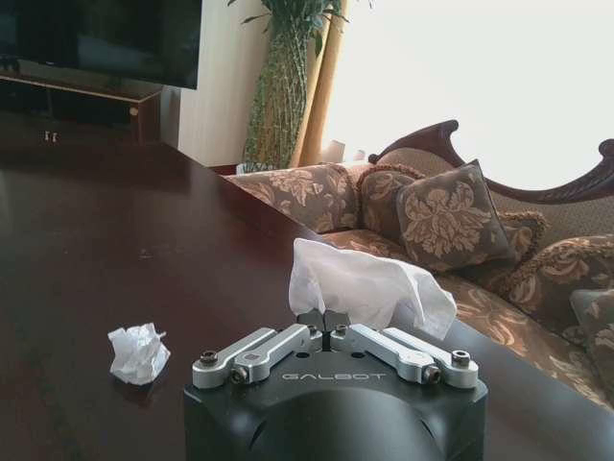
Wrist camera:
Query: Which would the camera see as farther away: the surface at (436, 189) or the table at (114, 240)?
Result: The surface at (436, 189).
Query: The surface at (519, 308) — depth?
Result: 120.1 centimetres.
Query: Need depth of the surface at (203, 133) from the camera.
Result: 271.2 centimetres.
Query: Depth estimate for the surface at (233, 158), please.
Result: 301.9 centimetres.
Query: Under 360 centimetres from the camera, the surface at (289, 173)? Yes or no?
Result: Yes.
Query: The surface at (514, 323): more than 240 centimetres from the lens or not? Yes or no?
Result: No.
